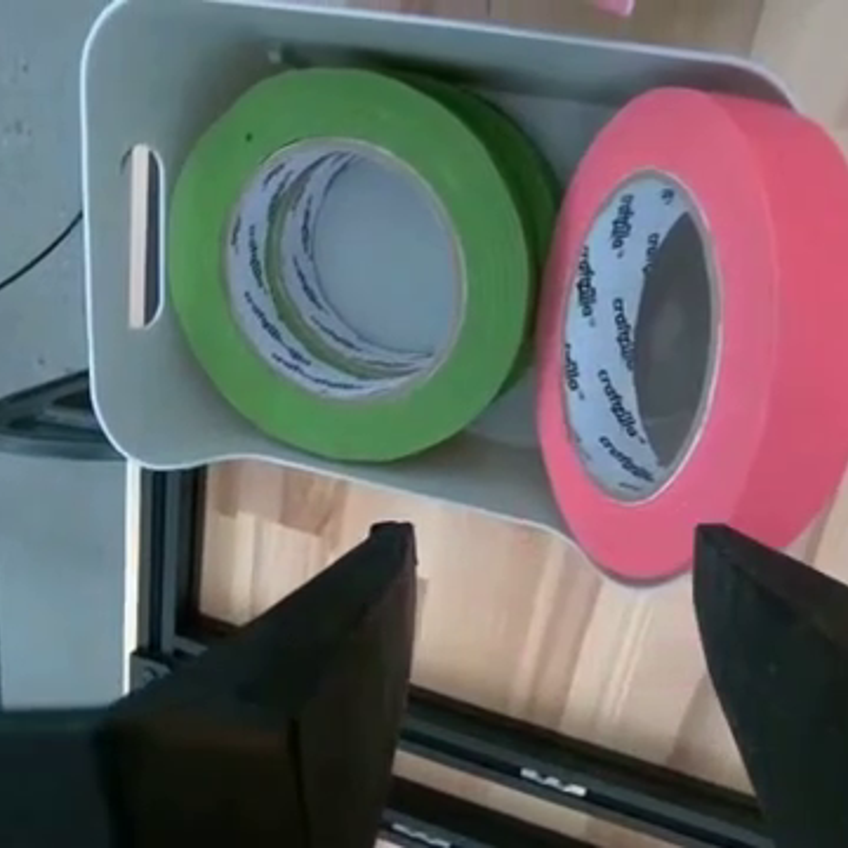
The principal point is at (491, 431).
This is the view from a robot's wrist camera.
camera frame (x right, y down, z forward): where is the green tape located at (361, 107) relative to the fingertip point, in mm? -48, -113, 110
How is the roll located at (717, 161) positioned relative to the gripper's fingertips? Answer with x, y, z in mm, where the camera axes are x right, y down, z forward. 37, -75, 49
